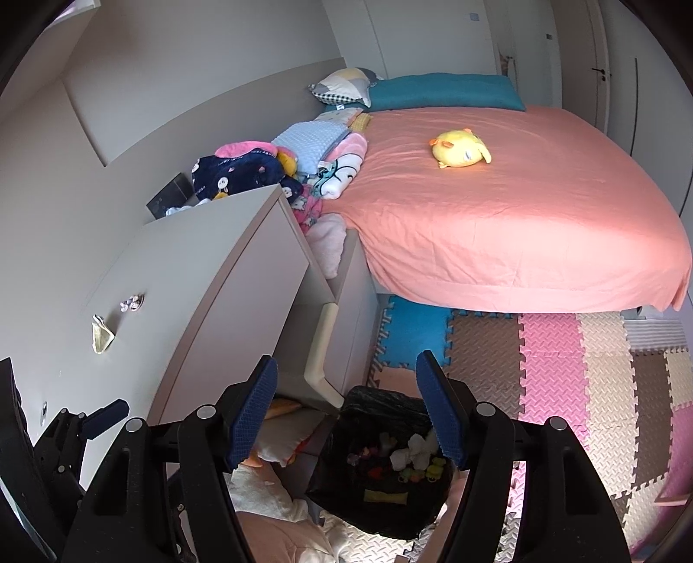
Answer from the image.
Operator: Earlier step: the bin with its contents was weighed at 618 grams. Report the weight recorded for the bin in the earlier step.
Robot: The bin with its contents was weighed at 618 grams.
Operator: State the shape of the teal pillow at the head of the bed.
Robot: The teal pillow is long and roughly cylindrical.
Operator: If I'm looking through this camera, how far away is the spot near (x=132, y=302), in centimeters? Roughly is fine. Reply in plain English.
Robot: Maybe 30 centimeters.
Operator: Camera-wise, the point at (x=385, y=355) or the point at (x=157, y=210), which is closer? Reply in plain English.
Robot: That's the point at (x=157, y=210).
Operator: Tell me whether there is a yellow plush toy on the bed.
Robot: Yes, a yellow plush toy is lying on the bed.
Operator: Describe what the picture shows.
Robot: Black robot grippers with blue pads are in the foreground of a bedroom with a pink-covered bed, a pale desk with a pile of fabric items, a black-lined bin and a colourful foam-tile floor.
